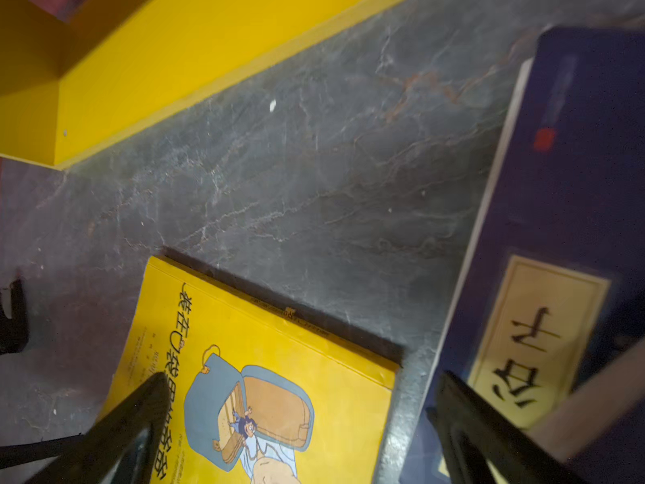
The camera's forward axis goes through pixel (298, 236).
### If the camera's axes are x right, y down, z forward, what are the coordinates of the yellow label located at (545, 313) relative to the camera, in cm?
(9.3, 2.8, 10.1)

### Vector, fingertips to the yellow cartoon book, camera axes x right, y down, z forward, cm.
(-0.8, 3.5, 6.1)

